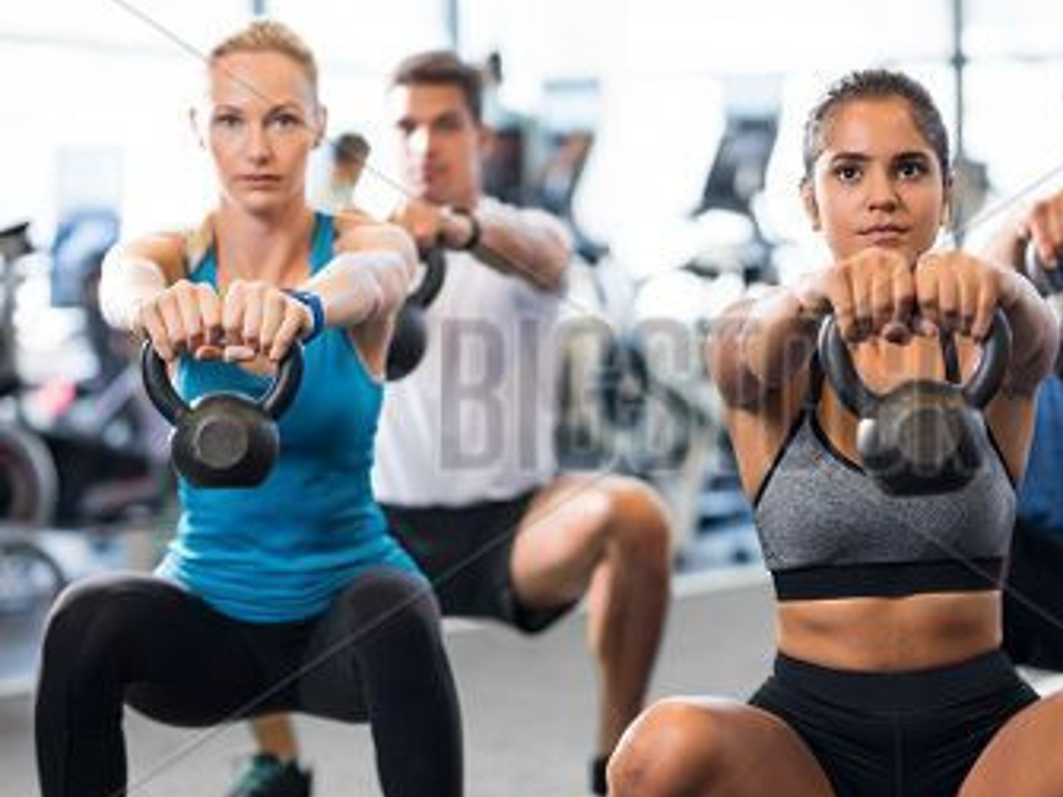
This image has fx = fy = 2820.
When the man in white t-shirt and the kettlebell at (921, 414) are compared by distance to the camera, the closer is the kettlebell.
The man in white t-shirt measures 0.42 m across.
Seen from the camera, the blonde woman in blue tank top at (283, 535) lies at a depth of 3.74 m.
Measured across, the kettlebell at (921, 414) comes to 0.16 m.
